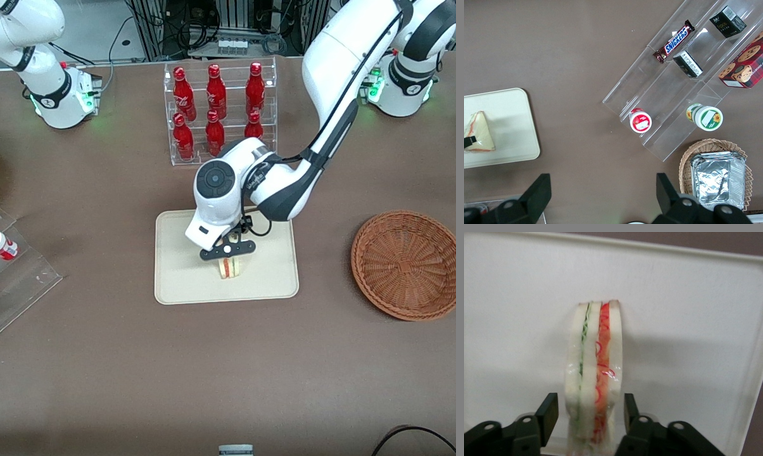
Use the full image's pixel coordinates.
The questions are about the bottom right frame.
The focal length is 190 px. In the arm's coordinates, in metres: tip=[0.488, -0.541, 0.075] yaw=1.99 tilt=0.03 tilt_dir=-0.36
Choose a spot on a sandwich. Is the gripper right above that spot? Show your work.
Sandwich: pixel (595, 357)
Spot straight below the gripper: (592, 401)
Gap right in the image ≈ 0.002 m
Gap up in the image ≈ 0.034 m
Image right, in the arm's axes = (cos(yaw), sin(yaw)) = (cos(1.99), sin(1.99)) = (-0.407, 0.913)
Image up, in the arm's axes = (-sin(yaw), cos(yaw)) = (-0.913, -0.407)
Move = gap right · image right + gap up · image up = 0.002 · (-0.407, 0.913) + 0.034 · (-0.913, -0.407) = (-0.032, -0.012) m
Target = tip + move = (0.488, -0.541) + (-0.032, -0.012) = (0.456, -0.553) m
Distance to move = √((-0.032)² + (-0.012)²) = 0.034 m
Lined up (within 0.02 m)? 0.034 ≥ 0.02, so no
